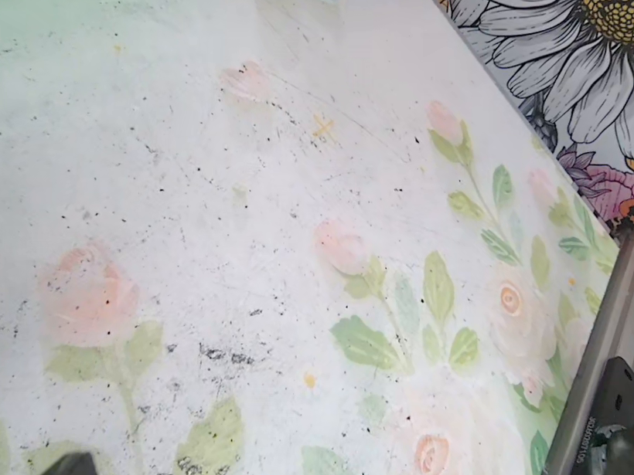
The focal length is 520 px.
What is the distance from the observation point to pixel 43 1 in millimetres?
314

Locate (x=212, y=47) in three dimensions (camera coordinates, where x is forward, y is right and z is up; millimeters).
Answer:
(366, -73, 127)

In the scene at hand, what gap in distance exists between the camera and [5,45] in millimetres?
293

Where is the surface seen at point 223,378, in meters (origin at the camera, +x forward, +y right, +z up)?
(0.291, -0.049, -0.069)

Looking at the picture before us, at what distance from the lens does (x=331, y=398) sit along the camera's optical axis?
31.8 cm

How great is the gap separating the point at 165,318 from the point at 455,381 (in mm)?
205

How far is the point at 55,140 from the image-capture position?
0.289 m

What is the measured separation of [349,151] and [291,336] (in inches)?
5.75

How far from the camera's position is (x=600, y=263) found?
1.723 feet

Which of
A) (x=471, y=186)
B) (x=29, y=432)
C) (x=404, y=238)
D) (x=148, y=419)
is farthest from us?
(x=471, y=186)

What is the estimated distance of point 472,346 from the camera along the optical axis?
39.1 cm

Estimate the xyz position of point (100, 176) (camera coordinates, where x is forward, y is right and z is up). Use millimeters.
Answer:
(295, -118, 33)

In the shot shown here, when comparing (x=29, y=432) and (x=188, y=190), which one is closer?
(x=29, y=432)

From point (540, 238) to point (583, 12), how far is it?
248mm

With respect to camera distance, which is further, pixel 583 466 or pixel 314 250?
pixel 583 466

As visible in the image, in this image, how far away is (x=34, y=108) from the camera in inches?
11.40

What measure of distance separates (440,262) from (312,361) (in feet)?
0.456

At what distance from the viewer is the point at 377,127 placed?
0.424 meters

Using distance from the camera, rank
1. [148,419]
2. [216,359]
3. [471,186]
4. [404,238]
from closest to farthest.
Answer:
[148,419] → [216,359] → [404,238] → [471,186]

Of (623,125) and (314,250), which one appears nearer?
(314,250)

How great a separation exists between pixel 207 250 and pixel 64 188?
8.0 centimetres

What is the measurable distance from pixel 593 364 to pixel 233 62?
1.279 ft

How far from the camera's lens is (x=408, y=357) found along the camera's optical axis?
1.173 ft
